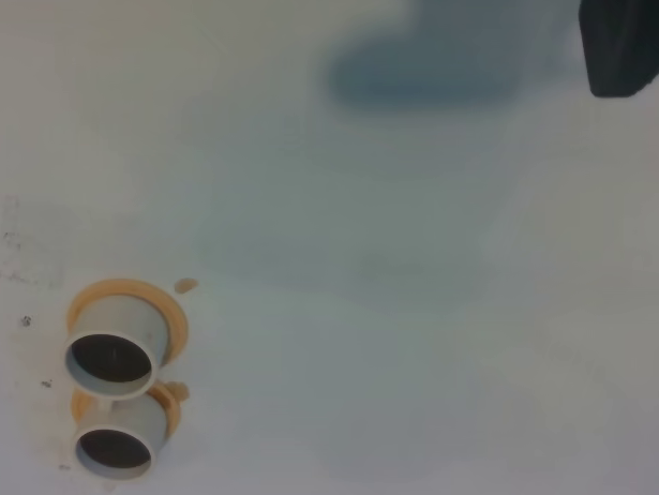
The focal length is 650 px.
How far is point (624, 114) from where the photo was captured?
0.26m

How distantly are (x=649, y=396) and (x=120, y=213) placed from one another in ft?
0.92

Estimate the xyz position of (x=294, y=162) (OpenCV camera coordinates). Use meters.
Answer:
(-0.016, -0.038, 0.293)

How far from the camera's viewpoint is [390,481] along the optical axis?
1.238 feet

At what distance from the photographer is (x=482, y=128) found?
0.27 metres

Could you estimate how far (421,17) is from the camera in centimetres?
25.2

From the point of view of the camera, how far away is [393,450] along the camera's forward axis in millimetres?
368

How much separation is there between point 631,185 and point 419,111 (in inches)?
3.75

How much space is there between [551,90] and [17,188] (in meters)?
0.24

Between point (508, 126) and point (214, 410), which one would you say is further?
point (214, 410)

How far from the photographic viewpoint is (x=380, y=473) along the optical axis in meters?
0.38

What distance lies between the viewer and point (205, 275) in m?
0.33

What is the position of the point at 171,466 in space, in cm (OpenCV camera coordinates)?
(-9.4, 13.1, 39.2)

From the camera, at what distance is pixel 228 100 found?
28.2 centimetres

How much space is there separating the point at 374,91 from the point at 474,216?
73 millimetres

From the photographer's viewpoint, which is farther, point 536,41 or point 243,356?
point 243,356

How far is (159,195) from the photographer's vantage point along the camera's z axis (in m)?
0.31

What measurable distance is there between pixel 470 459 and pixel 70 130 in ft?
0.88

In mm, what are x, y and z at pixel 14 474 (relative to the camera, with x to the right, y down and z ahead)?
(-190, 137, 396)
